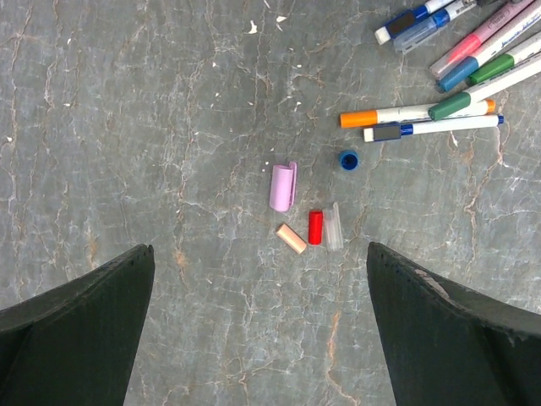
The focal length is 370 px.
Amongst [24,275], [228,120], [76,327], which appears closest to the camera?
[76,327]

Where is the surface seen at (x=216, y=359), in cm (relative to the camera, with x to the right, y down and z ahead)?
(-5.9, 17.0, 39.5)

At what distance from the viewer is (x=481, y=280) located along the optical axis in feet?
1.105

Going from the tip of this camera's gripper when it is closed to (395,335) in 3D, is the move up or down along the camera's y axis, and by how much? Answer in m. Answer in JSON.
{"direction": "down", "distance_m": 0.023}

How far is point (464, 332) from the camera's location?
0.076m

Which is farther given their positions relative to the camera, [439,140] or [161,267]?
[161,267]

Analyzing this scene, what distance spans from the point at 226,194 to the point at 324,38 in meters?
0.165

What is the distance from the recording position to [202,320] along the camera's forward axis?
38.7 centimetres

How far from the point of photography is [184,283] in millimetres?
380

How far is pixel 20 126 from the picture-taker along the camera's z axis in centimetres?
36.9

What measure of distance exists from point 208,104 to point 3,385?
0.991 ft

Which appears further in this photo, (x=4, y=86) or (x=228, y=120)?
(x=4, y=86)

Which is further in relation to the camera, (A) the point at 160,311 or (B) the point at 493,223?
(A) the point at 160,311

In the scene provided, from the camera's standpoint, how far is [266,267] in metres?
0.364

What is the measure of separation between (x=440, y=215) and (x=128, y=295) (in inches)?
11.47

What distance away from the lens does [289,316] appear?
372 mm

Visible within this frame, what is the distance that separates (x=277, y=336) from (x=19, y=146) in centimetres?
33.4

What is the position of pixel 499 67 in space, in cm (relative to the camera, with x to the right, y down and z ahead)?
(18.0, -10.7, 28.9)

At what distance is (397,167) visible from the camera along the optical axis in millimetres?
326

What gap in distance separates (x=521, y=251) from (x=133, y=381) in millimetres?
425

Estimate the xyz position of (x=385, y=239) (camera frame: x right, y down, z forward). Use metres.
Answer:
(0.107, 0.034, 0.341)

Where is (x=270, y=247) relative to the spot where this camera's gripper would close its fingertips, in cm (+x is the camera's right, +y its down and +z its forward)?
(0.5, 2.4, 20.9)

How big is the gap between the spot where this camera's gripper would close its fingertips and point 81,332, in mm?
75

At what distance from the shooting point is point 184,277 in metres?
0.379

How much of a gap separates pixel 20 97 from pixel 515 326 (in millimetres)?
439

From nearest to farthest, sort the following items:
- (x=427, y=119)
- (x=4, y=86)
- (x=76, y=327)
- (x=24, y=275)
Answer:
(x=76, y=327) → (x=427, y=119) → (x=4, y=86) → (x=24, y=275)

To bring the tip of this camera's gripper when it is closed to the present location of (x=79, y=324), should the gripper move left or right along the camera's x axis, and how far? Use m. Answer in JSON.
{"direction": "left", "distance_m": 0.041}
